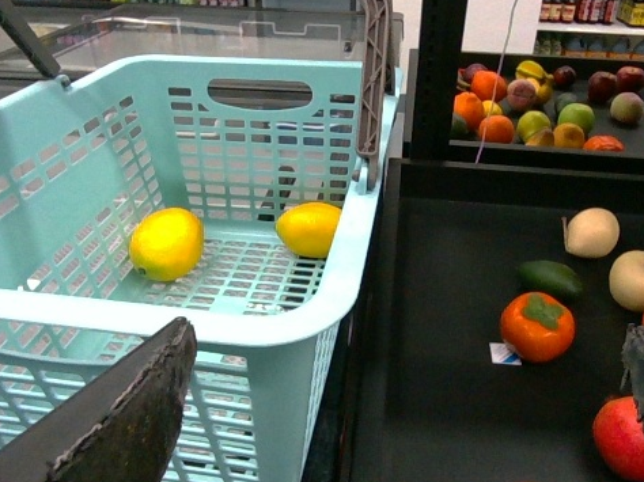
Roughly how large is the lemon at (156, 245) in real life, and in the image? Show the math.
Actual size ≈ 6.5 cm
Opposite edges: (129, 245), (203, 245)
Size in the image = 203 − 129 = 74 px
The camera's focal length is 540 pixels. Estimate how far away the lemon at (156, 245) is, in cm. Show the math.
Distance = focal length × actual size ÷ size in the image = 540 × 6.5 ÷ 74 = 47.4 cm
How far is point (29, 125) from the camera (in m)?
0.40
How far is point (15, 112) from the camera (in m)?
0.39
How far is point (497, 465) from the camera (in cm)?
54.2
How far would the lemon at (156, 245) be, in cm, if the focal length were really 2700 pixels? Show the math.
Distance = focal length × actual size ÷ size in the image = 2700 × 6.5 ÷ 74 = 237.2 cm
